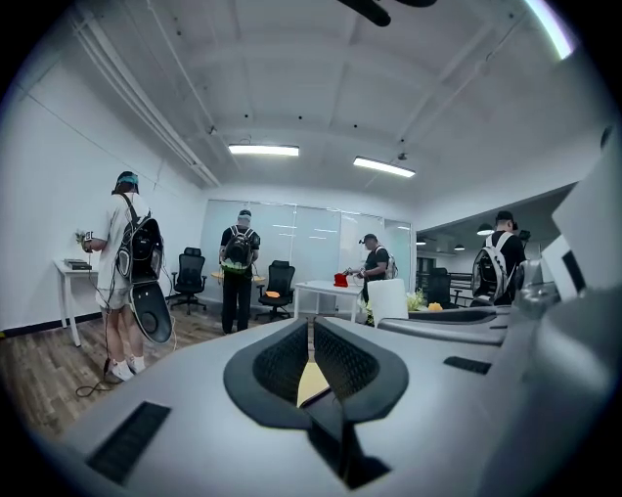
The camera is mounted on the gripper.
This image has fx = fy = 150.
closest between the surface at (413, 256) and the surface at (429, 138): the surface at (429, 138)
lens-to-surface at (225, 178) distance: 3.04 m
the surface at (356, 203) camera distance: 3.30 m
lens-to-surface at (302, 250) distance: 3.04 m
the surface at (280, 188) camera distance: 3.15 m
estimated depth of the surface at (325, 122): 2.22 m
